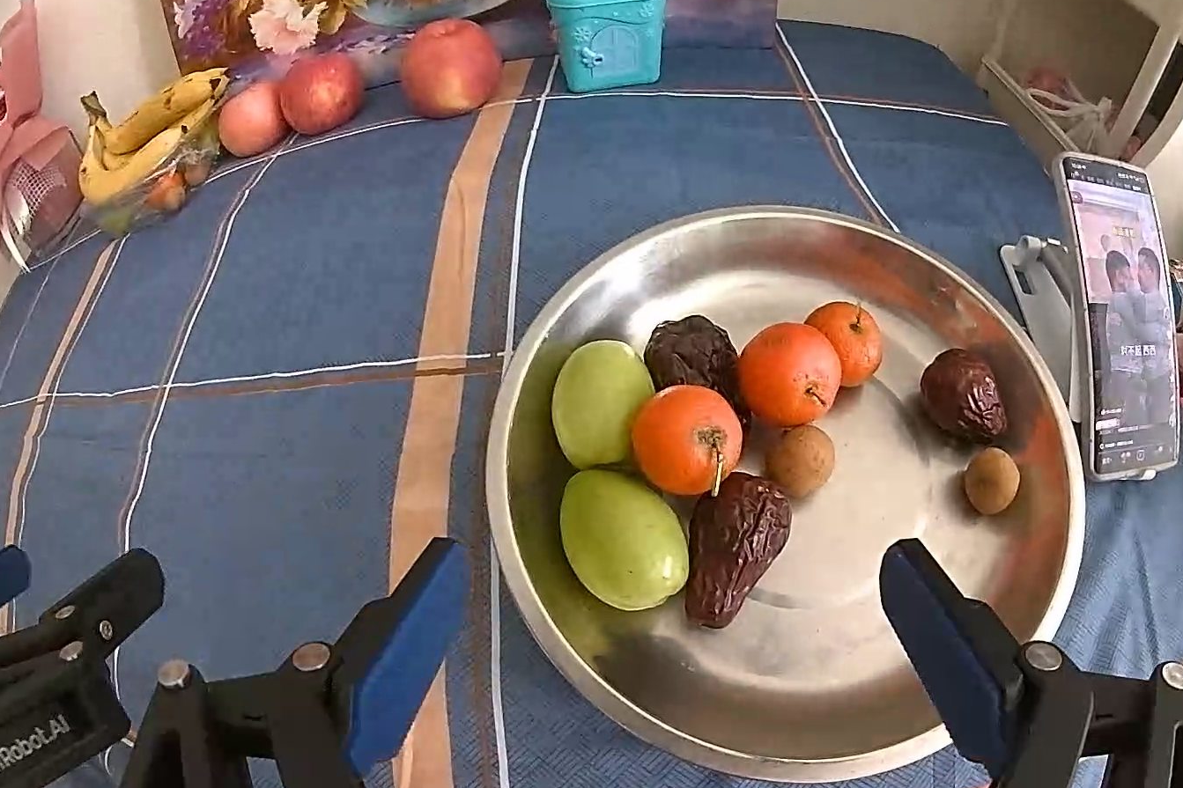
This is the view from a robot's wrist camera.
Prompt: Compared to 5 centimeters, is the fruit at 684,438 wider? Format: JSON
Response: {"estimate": false}

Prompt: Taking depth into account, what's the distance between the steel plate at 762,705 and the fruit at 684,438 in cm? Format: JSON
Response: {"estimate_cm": 9.4}

